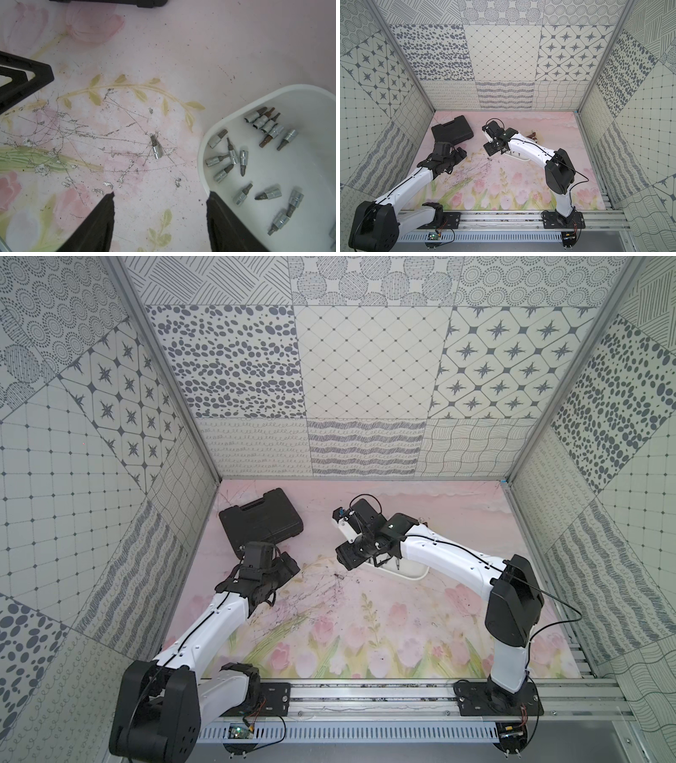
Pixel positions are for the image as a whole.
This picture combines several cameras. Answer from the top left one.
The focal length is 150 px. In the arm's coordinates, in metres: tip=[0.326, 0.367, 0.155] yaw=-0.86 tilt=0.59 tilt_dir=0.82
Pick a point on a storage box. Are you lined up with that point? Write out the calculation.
Storage box: at (328, 170)
Spot straight below the gripper: (166, 162)
Error right in the picture ≈ 0.211 m
Error up in the picture ≈ -0.001 m
Picture right, in the arm's axes = (cos(yaw), sin(yaw)) = (cos(-0.86), sin(-0.86)) = (0.652, -0.758)
Picture up, in the arm's axes = (-sin(yaw), cos(yaw)) = (0.758, 0.652)
Move = error right × picture right + error up × picture up = 0.211 × (0.652, -0.758) + (-0.001) × (0.758, 0.652) = (0.137, -0.161) m
New position = tip + move = (0.326, 0.367) + (0.137, -0.161) = (0.463, 0.206) m
Length of the move = √(0.137² + (-0.161)²) = 0.211 m
Lined up (within 0.02 m)? 0.211 ≥ 0.02, so no
